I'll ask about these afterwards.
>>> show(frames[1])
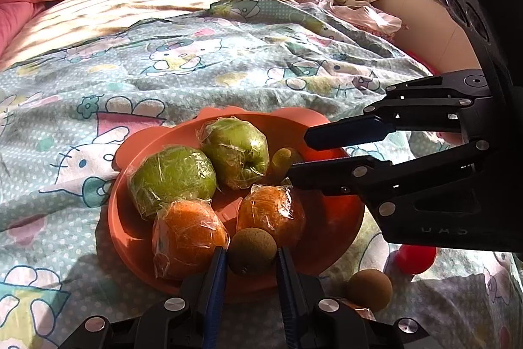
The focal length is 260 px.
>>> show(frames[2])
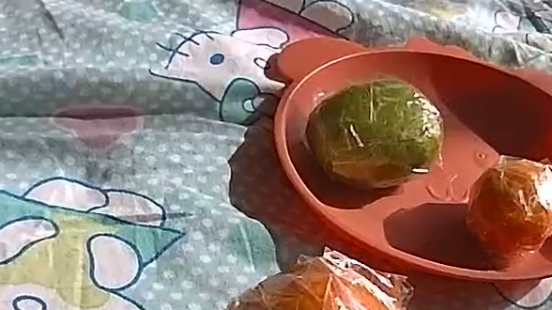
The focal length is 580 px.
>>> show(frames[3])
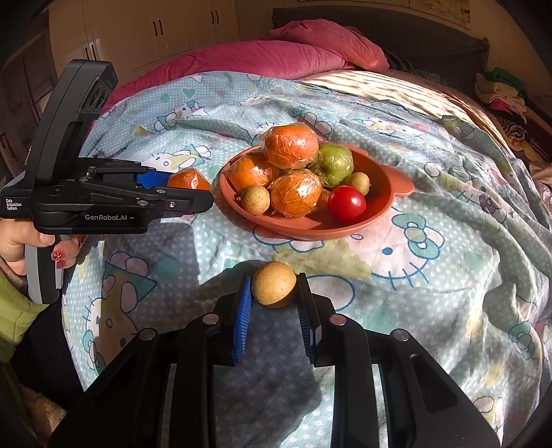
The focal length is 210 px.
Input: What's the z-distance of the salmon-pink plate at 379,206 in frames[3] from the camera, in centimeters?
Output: The camera is 13.2 cm from the salmon-pink plate at 379,206 in frames[3].
